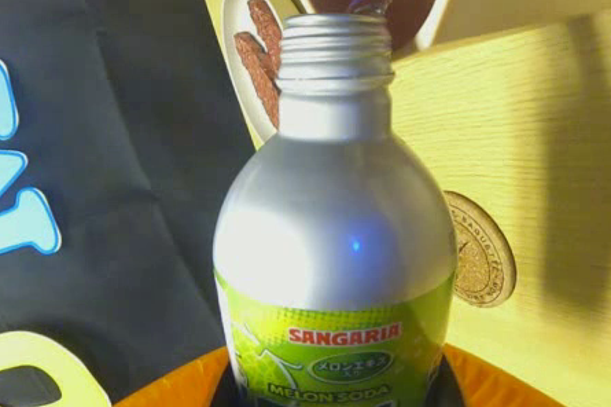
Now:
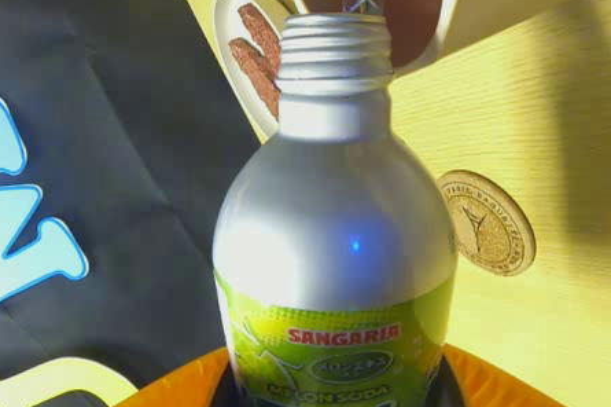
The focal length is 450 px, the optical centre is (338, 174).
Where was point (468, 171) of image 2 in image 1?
[457, 193]
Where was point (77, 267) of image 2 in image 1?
[49, 241]
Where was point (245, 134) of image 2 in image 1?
[239, 132]
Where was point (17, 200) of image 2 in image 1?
[0, 165]
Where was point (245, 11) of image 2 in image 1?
[254, 4]
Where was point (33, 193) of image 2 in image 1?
[18, 160]
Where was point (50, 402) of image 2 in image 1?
[0, 373]
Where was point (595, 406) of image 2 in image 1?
out of view
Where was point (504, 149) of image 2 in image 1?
[496, 173]
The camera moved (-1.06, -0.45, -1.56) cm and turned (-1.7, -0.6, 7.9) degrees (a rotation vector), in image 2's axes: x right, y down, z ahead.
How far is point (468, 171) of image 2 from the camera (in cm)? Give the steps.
In image 1: (457, 193)
Lens distortion: small
Corrected for the turn = (457, 193) rotated by (1.7, 0.6, -7.9) degrees = (463, 163)
Shift in y = 163 - 171 = -8 px, too small to triangulate
Depth: about 32.0 cm
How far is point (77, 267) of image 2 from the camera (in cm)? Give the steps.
In image 1: (49, 241)
Lens distortion: too large to triangulate
Depth: about 63.1 cm
